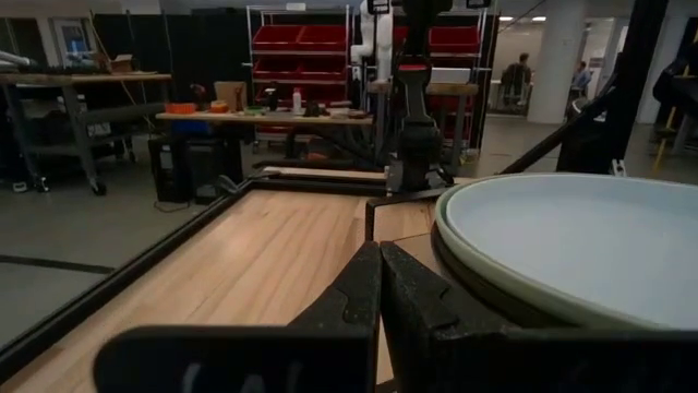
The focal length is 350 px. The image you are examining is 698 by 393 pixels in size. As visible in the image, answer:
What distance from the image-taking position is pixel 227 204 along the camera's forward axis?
27.63 inches

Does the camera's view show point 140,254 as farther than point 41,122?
No

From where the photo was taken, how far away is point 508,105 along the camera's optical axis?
530.6cm

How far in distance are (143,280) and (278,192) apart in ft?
1.204

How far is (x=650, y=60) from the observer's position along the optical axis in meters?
0.604

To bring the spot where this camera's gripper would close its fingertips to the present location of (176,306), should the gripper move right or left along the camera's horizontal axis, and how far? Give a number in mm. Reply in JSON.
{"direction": "left", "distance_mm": 216}

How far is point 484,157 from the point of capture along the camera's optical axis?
4366 millimetres

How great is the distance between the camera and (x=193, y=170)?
312.4 cm

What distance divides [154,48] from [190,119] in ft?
6.930

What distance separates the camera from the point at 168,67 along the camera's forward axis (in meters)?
4.496

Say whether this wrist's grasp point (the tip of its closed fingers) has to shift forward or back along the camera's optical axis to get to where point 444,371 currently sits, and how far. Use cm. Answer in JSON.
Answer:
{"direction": "back", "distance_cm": 5.4}

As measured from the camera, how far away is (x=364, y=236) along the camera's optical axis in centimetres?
59.3

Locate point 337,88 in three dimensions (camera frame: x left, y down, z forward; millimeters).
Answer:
(153, -1268, 4029)

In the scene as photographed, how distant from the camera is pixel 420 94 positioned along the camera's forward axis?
814 mm

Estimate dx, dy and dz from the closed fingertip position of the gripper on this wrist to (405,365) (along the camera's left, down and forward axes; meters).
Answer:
(-0.002, 0.018, -0.031)

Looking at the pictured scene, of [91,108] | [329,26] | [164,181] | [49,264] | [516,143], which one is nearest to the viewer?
[49,264]

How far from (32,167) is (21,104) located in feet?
1.866

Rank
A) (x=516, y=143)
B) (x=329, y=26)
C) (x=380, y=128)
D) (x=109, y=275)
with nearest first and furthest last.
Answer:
(x=109, y=275) < (x=380, y=128) < (x=329, y=26) < (x=516, y=143)

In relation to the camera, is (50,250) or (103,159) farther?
(103,159)

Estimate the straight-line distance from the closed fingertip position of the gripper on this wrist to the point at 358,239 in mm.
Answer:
477

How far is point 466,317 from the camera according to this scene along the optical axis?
0.204ft

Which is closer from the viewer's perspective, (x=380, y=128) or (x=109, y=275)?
(x=109, y=275)

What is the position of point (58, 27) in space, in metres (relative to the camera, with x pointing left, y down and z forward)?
(3.554, -2.092, 4.248)

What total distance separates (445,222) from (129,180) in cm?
426.1

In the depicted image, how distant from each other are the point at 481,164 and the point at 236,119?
275.6 centimetres

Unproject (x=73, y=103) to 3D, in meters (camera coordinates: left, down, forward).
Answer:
(2.465, -0.862, 3.105)

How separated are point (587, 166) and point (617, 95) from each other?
0.165m
